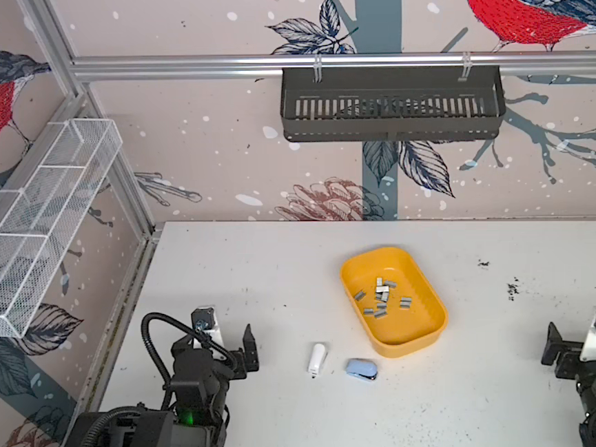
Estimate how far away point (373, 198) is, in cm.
122.9
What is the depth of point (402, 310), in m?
1.07
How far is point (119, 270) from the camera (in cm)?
118.0
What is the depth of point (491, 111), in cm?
94.2
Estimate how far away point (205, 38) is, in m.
0.92
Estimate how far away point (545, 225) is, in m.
1.25
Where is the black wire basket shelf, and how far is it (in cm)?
(335, 107), 108.1 cm
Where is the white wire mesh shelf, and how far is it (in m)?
(1, 289), 0.719 m
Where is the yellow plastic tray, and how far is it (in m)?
(399, 309), 1.078 m
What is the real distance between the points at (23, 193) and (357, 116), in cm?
62.7
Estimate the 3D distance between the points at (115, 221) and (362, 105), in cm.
62.4
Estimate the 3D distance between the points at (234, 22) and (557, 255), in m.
0.85
